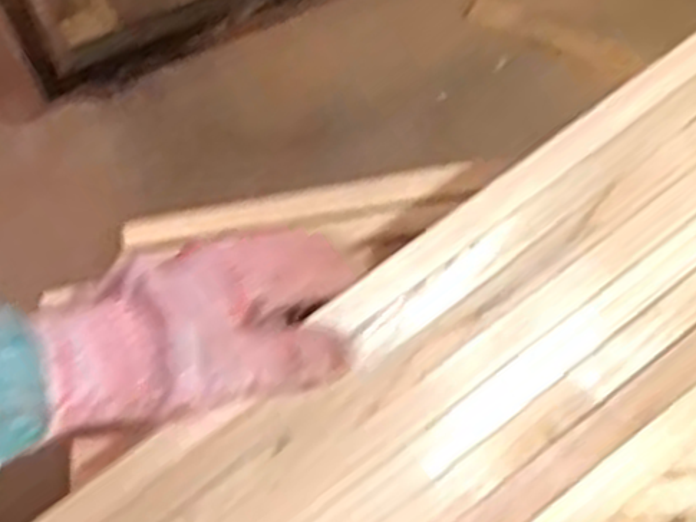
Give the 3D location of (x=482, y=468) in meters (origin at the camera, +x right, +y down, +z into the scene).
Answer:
(0.057, 0.088, 0.458)

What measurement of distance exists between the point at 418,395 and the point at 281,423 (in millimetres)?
61

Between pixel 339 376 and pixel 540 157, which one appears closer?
pixel 339 376

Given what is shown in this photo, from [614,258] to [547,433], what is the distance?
0.298 ft

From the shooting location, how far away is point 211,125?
1570 mm

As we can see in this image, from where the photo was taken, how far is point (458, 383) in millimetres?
475

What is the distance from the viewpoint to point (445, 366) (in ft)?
1.57

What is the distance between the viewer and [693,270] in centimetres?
49.8

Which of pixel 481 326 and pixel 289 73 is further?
pixel 289 73

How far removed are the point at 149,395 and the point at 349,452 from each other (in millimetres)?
90

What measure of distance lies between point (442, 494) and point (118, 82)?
3.897 ft

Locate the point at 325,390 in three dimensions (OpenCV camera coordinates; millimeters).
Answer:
(-10, 57, 472)

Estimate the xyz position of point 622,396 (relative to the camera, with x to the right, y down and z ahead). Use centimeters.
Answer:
(11.8, 5.9, 47.0)

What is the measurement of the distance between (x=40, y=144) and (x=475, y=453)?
124.1 cm

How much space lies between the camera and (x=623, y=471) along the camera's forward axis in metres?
0.46

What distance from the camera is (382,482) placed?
45.6 centimetres

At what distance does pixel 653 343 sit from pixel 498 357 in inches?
2.68

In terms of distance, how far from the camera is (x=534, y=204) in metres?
0.51

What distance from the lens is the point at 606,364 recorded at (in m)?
0.48

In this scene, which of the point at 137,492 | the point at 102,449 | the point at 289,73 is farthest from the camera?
the point at 289,73

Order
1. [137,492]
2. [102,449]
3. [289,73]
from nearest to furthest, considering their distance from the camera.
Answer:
[137,492], [102,449], [289,73]

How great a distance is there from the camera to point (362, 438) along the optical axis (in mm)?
464
